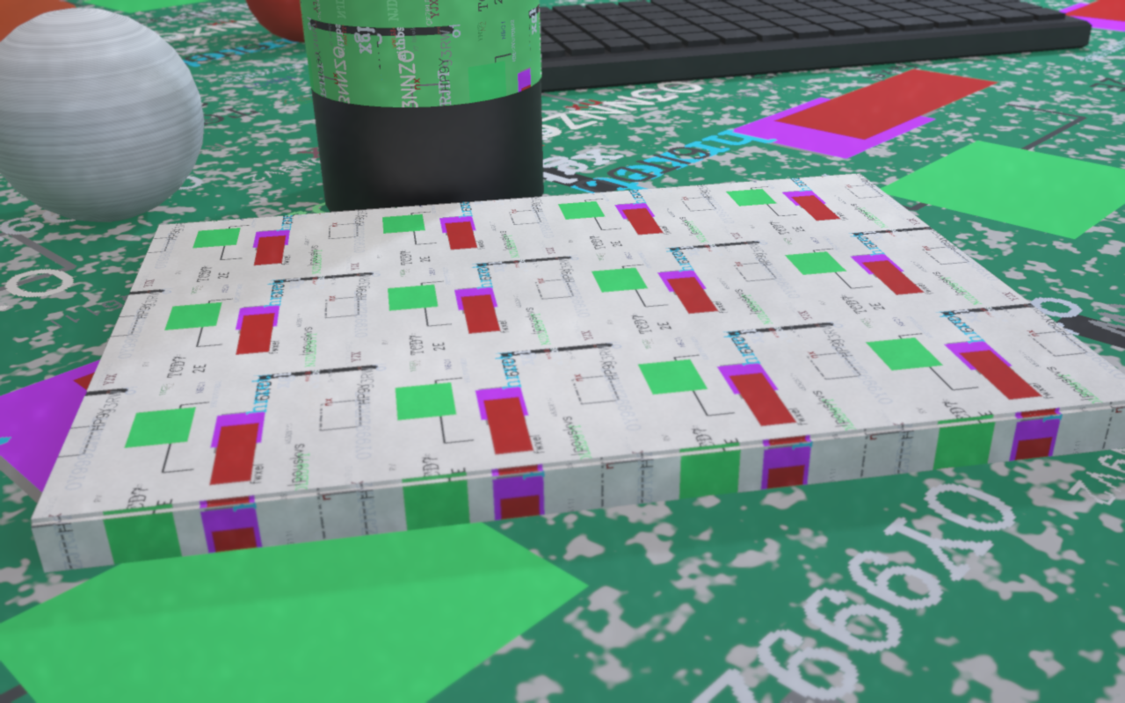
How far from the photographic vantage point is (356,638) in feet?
0.60

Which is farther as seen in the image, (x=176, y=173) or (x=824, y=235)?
(x=176, y=173)

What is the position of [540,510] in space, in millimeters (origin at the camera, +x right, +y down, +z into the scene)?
(-4, 31, 212)

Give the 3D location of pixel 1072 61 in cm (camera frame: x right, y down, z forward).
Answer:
(25.2, -14.3, 54.2)

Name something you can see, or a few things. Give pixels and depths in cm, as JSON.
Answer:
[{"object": "book", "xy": [548, 366], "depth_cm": 24.3}, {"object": "keyboard", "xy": [782, 37], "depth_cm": 52.9}]

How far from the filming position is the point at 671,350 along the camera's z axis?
0.25 m

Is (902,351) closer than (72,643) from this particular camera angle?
No

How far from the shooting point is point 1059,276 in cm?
31.0

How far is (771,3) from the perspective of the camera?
600mm

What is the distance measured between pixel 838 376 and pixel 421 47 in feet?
0.54

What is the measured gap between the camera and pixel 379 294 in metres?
0.28

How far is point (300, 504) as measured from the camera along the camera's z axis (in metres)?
0.20

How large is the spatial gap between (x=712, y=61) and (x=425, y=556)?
371mm

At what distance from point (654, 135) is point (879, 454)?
0.25 metres

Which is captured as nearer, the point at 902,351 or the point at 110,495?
the point at 110,495

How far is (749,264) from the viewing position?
29.2 cm

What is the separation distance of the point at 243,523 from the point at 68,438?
0.05 m

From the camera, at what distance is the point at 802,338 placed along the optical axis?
253mm
